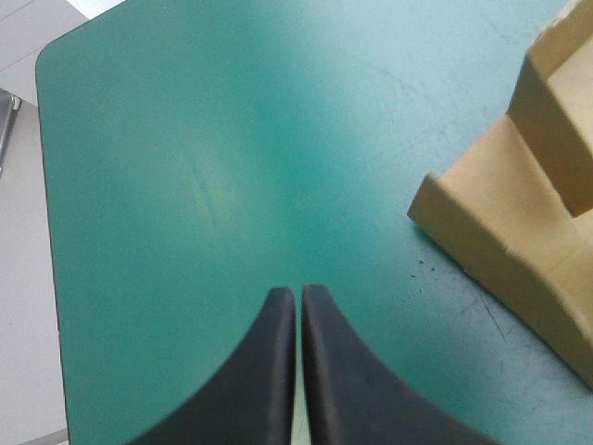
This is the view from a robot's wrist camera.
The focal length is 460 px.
Operator: Need to know the nearer one: the box at <519, 223> or pixel <323, 75>.
Robot: the box at <519, 223>
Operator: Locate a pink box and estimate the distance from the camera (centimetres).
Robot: This photo doesn't show any pink box.
